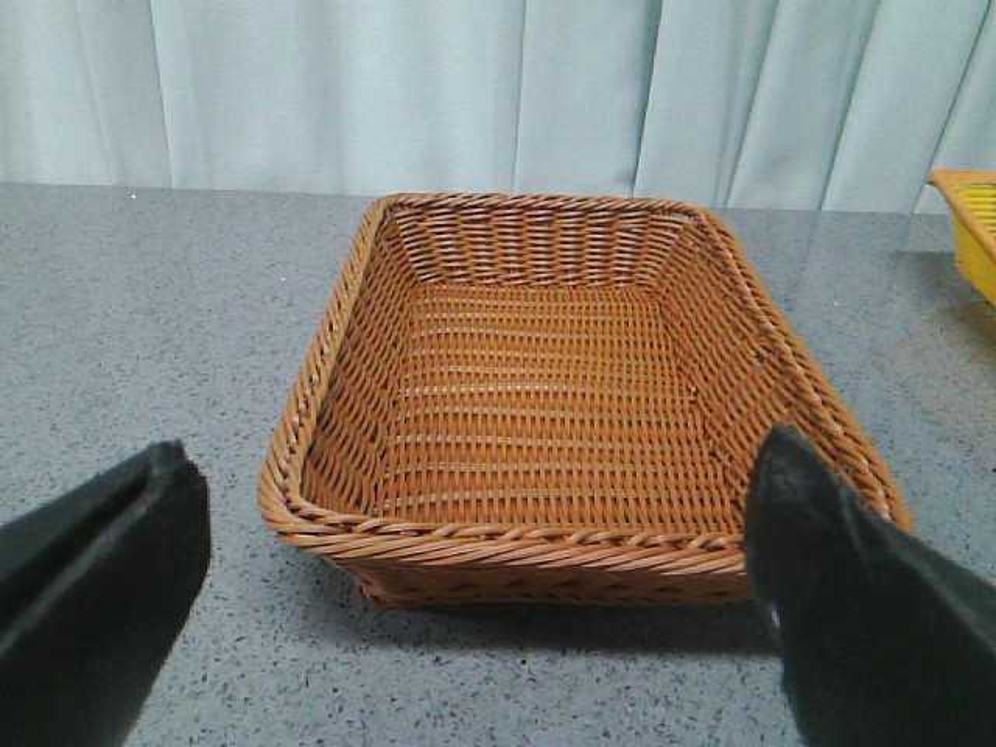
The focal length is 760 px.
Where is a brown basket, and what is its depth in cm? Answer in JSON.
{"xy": [529, 568], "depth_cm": 25.7}
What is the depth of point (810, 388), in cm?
35.1
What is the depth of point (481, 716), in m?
0.275
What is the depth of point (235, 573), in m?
0.325
